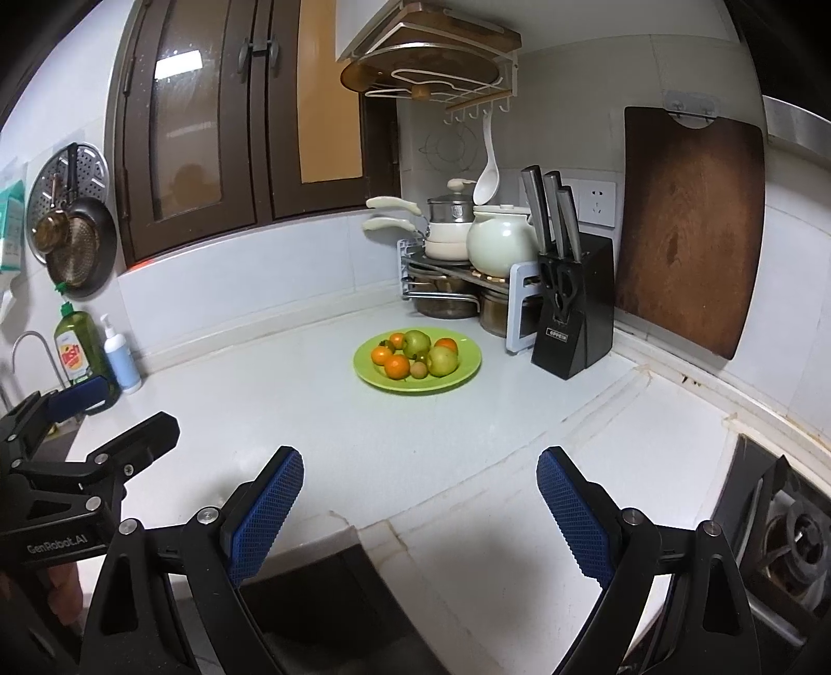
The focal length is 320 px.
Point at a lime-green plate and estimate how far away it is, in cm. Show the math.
Pixel: (367, 371)
Endpoints: (353, 360), (481, 360)
Apparent span = 481 - 353 = 128 px
Physical span ~ 22.0 cm
Distance from the camera = focal length * physical span / apparent span = 320 * 22.0 / 128 = 55.0 cm
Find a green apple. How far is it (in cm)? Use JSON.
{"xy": [416, 343], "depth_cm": 55.3}
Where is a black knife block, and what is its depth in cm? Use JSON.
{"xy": [570, 345], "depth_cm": 47.6}
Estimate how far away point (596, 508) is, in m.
0.07
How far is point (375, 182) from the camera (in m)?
0.78
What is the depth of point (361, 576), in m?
0.26
